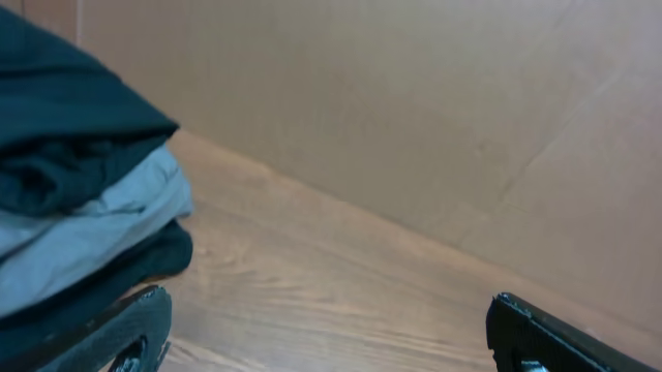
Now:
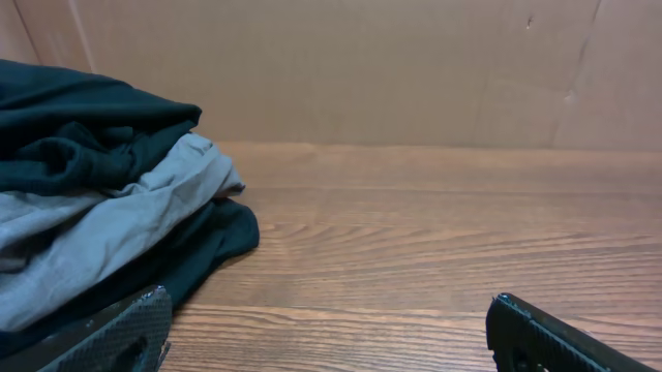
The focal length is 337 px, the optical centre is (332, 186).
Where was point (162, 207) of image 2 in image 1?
[116, 239]
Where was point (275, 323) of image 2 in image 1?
[176, 356]
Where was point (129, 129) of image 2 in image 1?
[108, 145]
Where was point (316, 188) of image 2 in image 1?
[255, 221]
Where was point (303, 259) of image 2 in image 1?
[220, 296]
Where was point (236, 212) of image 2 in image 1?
[177, 237]
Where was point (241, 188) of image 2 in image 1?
[190, 214]
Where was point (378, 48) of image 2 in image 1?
[357, 116]
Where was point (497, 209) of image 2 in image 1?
[393, 296]
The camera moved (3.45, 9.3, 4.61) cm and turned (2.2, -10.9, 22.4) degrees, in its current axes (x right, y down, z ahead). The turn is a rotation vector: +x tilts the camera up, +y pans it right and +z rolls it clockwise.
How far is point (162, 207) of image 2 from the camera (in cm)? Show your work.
Match in image 1: (116, 239)
Lens distortion: small
Without the rotation = (116, 239) rotated by (-2.2, 10.9, -22.4) degrees = (229, 308)
Shift in y = 308 − 207 = 101 px
Pixels from centre = 308 − 186 = 122 px
Depth = (focal length × move down − pixels from centre × move ahead) ÷ shift = (337 × 9.3 − 122 × 4.61) ÷ 101 = (3134.1 − 562.42) ÷ 101 = 2571.68 ÷ 101 = 25.5 cm
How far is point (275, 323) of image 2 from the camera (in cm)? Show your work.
Match in image 1: (176, 356)
Lens distortion: small
Without the rotation = (176, 356) rotated by (-2.2, 10.9, -22.4) degrees = (319, 397)
Shift in y = 397 − 323 = 74 px
Pixels from centre = 397 − 186 = 211 px
Depth = (focal length × move down − pixels from centre × move ahead) ÷ shift = (337 × 9.3 − 211 × 4.61) ÷ 74 = (3134.1 − 972.71) ÷ 74 = 2161.39 ÷ 74 = 29.2 cm
